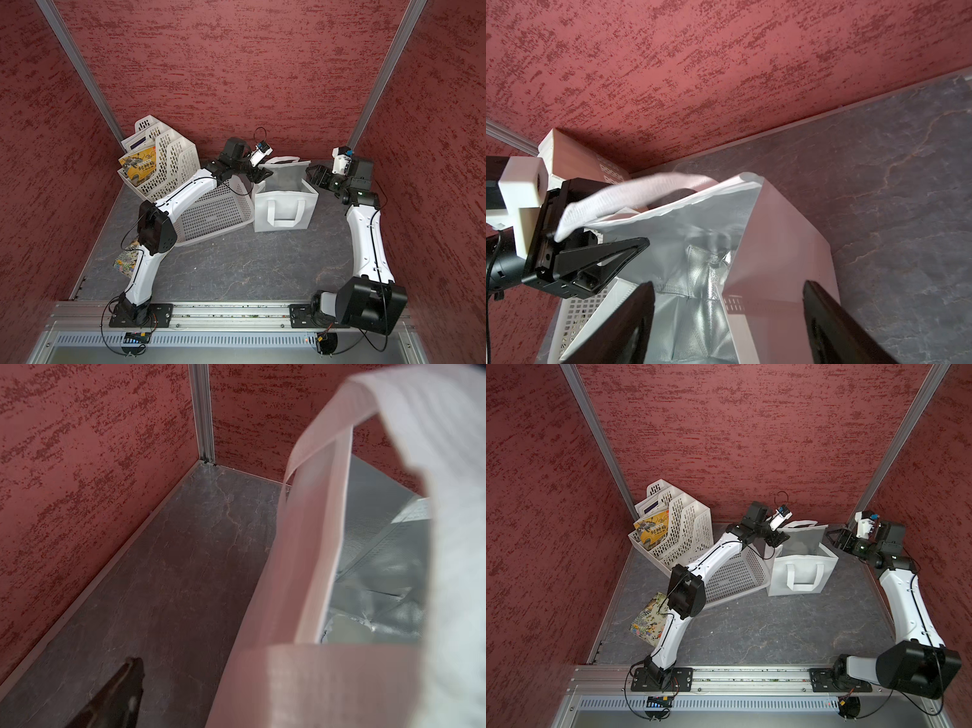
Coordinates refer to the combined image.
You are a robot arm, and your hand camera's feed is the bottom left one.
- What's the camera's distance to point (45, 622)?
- 32.7 centimeters
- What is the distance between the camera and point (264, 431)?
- 52.8 centimeters
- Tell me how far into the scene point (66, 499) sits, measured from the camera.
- 29.5 centimeters
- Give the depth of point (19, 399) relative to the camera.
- 21.2 centimeters
